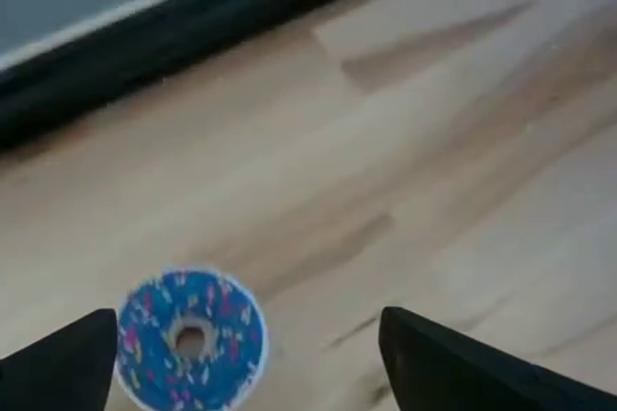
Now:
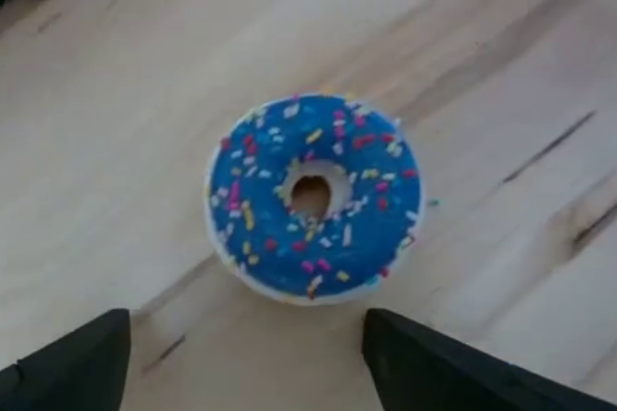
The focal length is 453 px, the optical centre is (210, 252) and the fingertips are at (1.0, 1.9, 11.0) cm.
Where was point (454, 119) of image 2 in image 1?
[300, 296]
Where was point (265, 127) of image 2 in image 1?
[160, 290]
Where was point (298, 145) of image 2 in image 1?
[181, 306]
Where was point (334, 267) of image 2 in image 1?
[192, 397]
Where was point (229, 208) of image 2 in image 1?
[126, 345]
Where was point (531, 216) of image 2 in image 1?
[348, 373]
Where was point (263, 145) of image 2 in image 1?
[157, 303]
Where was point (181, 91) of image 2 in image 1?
[111, 250]
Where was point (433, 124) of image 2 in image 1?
[282, 300]
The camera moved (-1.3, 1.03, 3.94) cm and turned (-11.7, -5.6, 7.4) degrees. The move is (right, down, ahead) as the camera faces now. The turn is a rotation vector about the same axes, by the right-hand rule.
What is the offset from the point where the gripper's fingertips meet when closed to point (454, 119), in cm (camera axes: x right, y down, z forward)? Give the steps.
Match in image 1: (300, 296)
Lens distortion: small
Corrected for the turn = (300, 296) rotated by (11.7, 5.6, -7.4) degrees = (347, 188)
Parallax in x = 347 - 454 = -107 px
Pixels from centre = 347 - 210 = 137 px
Depth = (focal length * move right - pixels from centre * move ahead) / parallax = (453 * (-1.3) - 137 * 3.94) / (-107) = (-588.9 - 539.78) / (-107) = -1128.68 / (-107) = 10.5 cm
Right of the camera = (x - centre x) * depth / focal length = (454 - 210) * 10.5 / 453 = 5.7 cm
Down from the camera = (y - centre y) * depth / focal length = (119 - 252) * 10.5 / 453 = -3.1 cm
From the fingertips = (right, down, depth) - fingertips = (5.7, -3.1, 10.5) - (1.0, 1.9, 11.0) = (4.7, -5.0, -0.5) cm
Would the fingertips close on that exact spot? no
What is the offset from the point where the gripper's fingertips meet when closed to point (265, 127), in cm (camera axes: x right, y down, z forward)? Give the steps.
Match in image 1: (160, 290)
Lens distortion: small
Corrected for the turn = (160, 290) rotated by (11.7, 5.6, -7.4) degrees = (204, 201)
Parallax in y = 201 - 127 = 74 px
Pixels from centre = 201 - 252 = -51 px
Depth = (focal length * move down - pixels from centre * move ahead) / parallax = (453 * 1.03 - (-51) * 3.94) / 74 = (466.59 - (-200.94)) / 74 = 667.53 / 74 = 9.0 cm
Right of the camera = (x - centre x) * depth / focal length = (265 - 210) * 9.0 / 453 = 1.1 cm
Down from the camera = (y - centre y) * depth / focal length = (127 - 252) * 9.0 / 453 = -2.5 cm
From the fingertips = (right, down, depth) - fingertips = (1.1, -2.5, 9.0) - (1.0, 1.9, 11.0) = (0.1, -4.4, -2.0) cm
Would the fingertips close on that exact spot? no
